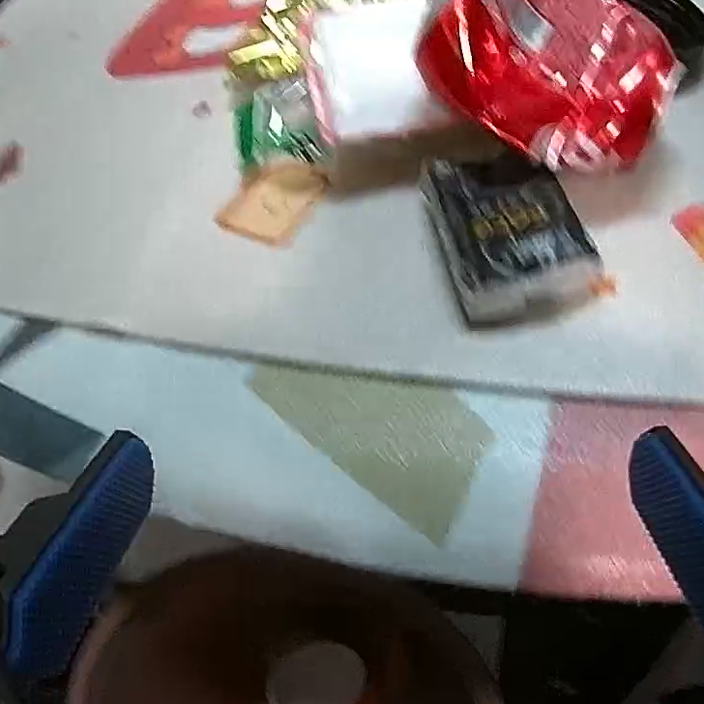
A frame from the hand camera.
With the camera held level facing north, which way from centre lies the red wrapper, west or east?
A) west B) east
B
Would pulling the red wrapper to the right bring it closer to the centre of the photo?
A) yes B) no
B
